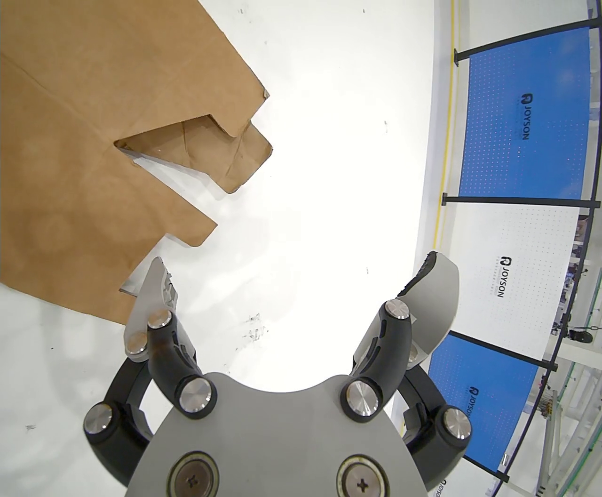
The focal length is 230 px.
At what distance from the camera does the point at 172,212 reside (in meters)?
0.130

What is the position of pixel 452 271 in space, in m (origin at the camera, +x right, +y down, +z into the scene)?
(0.072, 0.010, 0.091)

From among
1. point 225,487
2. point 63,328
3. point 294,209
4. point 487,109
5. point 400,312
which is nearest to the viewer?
point 225,487

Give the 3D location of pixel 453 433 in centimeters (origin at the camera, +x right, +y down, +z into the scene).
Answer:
(5.1, 5.4, 6.1)

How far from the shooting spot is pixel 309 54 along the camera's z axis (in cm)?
17.5

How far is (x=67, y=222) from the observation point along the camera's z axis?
0.106m

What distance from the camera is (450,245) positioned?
2338mm

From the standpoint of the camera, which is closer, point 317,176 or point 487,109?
point 317,176

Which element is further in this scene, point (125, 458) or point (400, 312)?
point (400, 312)

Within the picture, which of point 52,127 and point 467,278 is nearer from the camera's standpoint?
point 52,127

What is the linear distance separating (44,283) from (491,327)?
3.066 m

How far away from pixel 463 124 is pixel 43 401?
9.987 ft

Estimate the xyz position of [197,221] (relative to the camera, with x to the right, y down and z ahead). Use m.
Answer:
(-0.052, -0.016, 0.139)

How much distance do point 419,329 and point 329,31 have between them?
243mm

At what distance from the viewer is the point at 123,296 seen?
0.125 metres

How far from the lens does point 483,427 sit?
7.067ft

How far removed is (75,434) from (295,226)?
0.628 ft

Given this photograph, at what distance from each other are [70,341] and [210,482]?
0.118 meters

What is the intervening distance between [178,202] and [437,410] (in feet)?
0.490

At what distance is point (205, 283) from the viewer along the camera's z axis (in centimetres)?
15.6

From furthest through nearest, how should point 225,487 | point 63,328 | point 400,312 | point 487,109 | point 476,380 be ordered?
point 476,380 > point 487,109 > point 63,328 > point 400,312 > point 225,487

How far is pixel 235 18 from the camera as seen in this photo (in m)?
0.136

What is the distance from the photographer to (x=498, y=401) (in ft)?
6.711
